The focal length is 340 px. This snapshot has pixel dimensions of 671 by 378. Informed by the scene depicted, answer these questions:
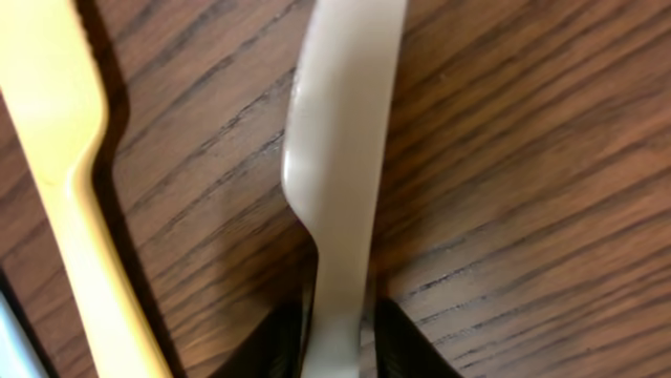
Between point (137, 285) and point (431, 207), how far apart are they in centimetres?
8.4

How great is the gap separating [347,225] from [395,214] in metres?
0.013

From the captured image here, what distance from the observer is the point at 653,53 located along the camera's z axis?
7.5 cm

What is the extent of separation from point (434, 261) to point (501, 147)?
0.034 meters

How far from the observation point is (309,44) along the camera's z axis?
0.075 m

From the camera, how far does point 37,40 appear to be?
0.074 metres

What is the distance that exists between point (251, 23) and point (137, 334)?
3.47 inches

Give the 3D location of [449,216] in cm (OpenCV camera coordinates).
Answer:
(3.0, 0.7, 8.7)

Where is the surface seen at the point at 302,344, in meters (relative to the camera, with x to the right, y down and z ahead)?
(-0.008, 0.044, 0.096)

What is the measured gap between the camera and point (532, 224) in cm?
8.7

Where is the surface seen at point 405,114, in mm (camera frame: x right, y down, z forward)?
(17, -17, 80)

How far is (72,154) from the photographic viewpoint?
0.078 m

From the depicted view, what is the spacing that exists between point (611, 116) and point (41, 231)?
14.9 cm

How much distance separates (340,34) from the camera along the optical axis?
7.4 cm

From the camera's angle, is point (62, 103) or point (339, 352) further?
point (339, 352)

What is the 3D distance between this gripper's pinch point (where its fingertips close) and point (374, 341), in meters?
0.016

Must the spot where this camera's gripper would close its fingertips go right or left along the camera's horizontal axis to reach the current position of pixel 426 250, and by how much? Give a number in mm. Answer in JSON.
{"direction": "right", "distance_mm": 25}

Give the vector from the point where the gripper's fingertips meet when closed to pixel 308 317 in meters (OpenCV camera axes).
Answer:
(-0.006, 0.002, 0.001)

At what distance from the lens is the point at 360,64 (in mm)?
76

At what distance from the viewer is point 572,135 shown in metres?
0.080

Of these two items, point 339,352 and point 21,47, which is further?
point 339,352

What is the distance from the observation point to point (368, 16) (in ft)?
0.242

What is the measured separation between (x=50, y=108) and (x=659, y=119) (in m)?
0.139
